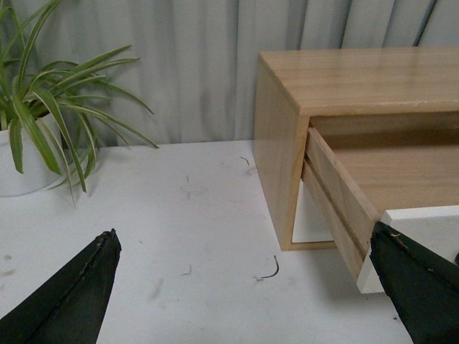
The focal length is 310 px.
Find: distance between gripper tips and the potted spider plant at <11, 135>. Round it. Say it as you would aloud. -> forty-one centimetres
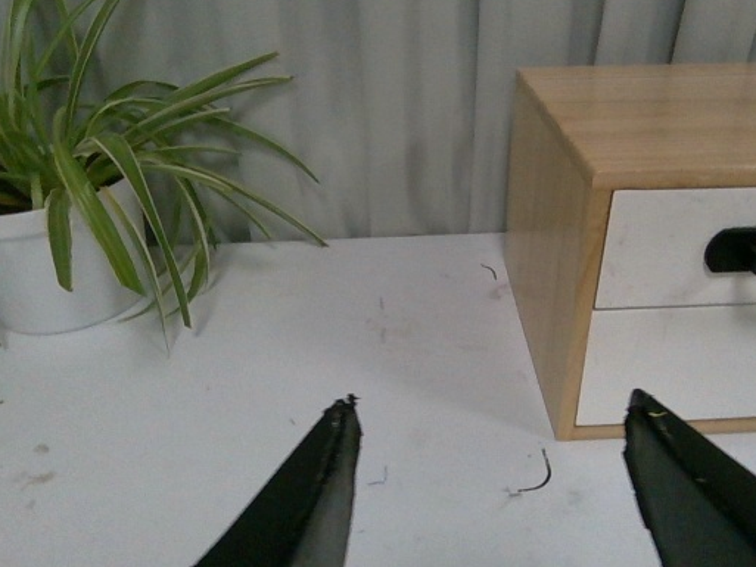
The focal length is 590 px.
Find: distance between gripper tips and the drawer at <658, 246>. Round it. Say it as you would aloud. -> twenty-seven centimetres
